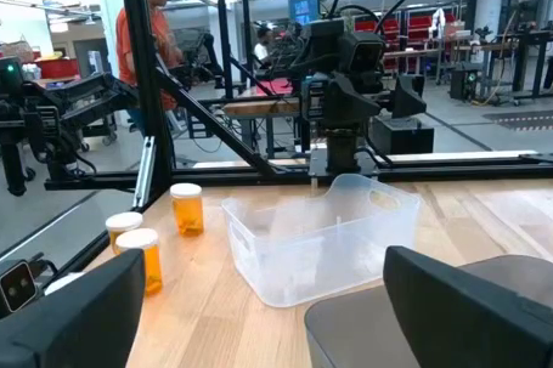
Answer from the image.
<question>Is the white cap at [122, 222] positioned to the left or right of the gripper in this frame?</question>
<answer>left</answer>
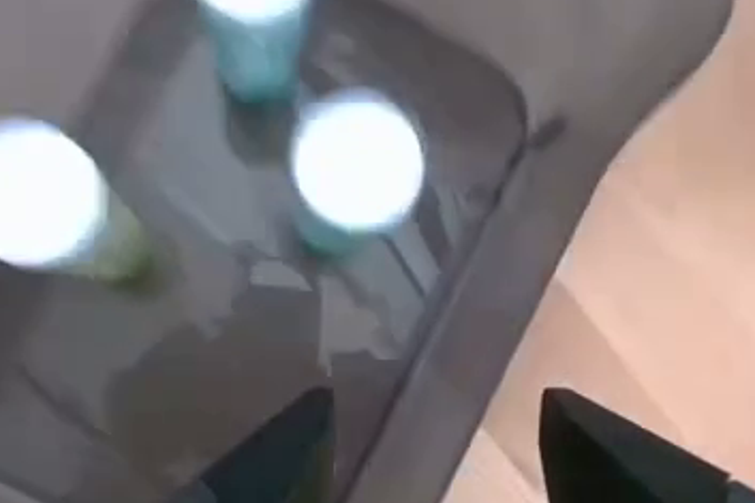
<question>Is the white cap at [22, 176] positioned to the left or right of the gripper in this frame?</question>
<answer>left</answer>
